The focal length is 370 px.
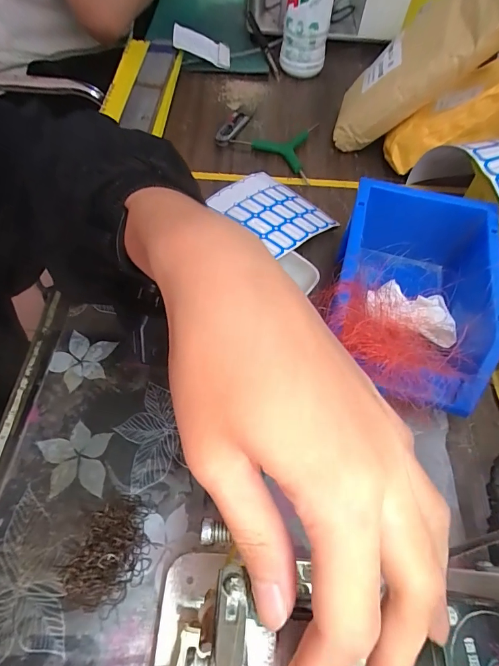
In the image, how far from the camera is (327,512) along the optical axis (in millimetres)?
101

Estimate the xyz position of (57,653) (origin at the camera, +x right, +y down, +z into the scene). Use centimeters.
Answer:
(-11.7, 19.6, 22.6)

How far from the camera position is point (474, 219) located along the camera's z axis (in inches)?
12.97

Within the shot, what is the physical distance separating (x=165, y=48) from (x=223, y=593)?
64.5 centimetres

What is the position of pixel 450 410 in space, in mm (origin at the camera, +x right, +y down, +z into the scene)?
(151, 58, 278)

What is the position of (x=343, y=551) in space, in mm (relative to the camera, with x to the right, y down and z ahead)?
(25, 59, 100)

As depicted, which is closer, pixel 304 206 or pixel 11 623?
pixel 11 623

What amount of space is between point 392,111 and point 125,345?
1.288ft

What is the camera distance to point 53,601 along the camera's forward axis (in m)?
0.24

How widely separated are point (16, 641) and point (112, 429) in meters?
0.14

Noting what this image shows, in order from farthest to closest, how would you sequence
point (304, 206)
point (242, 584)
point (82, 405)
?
1. point (304, 206)
2. point (82, 405)
3. point (242, 584)

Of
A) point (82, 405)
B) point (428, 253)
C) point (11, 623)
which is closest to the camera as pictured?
point (11, 623)

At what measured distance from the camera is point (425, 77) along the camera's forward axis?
15.26 inches

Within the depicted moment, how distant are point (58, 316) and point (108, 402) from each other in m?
0.10

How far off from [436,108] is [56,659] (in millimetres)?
595

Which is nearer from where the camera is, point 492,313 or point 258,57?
point 492,313

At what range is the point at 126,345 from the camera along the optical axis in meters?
0.33

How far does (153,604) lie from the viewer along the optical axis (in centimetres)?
23.8

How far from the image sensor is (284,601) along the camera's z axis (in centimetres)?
12.3

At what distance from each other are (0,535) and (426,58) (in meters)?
0.56

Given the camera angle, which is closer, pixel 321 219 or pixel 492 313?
pixel 492 313

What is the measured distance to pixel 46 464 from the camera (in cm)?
27.8

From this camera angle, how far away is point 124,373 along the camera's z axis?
31.7 cm
